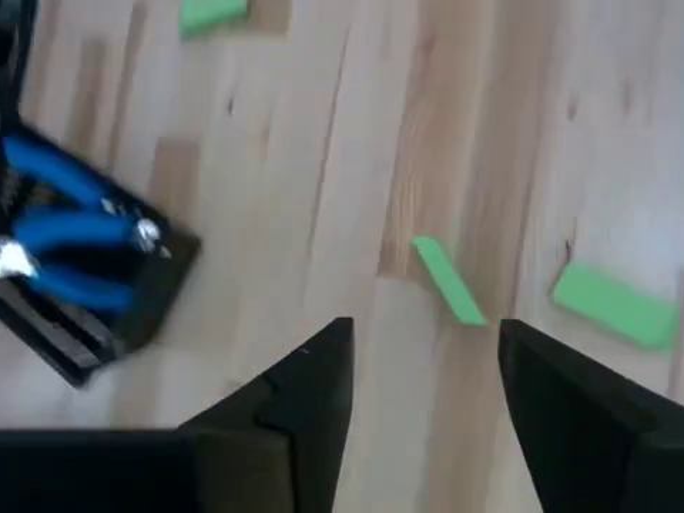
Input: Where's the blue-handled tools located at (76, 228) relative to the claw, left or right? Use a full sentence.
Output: To center on the blue-handled tools located at (76, 228), the arm must translate left.
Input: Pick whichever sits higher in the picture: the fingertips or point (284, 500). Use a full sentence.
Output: The fingertips are higher in the picture.
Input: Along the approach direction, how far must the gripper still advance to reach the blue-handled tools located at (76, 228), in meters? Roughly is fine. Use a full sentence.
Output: The remaining forward travel before the fingers are even with the blue-handled tools located at (76, 228) is 0.17 metres.
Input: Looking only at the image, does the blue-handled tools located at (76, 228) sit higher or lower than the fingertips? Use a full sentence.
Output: The blue-handled tools located at (76, 228) is higher in the image.
